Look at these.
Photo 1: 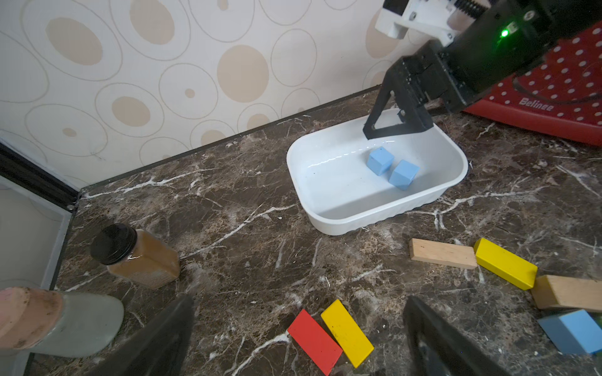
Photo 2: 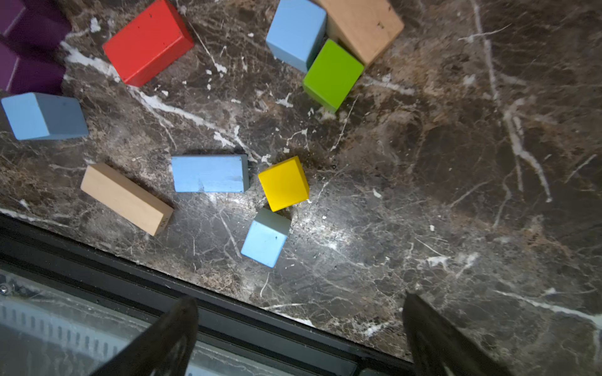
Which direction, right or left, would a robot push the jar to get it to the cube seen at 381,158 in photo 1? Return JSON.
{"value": "right"}

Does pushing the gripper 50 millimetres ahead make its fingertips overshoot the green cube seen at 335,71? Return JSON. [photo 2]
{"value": false}

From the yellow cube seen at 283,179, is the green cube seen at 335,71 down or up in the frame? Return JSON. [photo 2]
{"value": "up"}

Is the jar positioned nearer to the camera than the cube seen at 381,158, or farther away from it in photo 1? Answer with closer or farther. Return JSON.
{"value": "closer"}

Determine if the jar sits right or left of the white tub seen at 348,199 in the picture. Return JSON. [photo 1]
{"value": "left"}

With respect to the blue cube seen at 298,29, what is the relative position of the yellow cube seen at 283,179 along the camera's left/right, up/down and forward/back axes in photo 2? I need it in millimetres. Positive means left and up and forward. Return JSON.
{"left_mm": 11, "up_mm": -88, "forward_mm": 21}

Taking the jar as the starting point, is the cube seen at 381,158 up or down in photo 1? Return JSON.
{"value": "up"}

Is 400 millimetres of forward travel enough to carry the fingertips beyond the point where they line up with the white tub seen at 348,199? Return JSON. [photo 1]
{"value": true}

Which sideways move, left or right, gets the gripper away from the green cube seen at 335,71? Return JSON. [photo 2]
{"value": "left"}

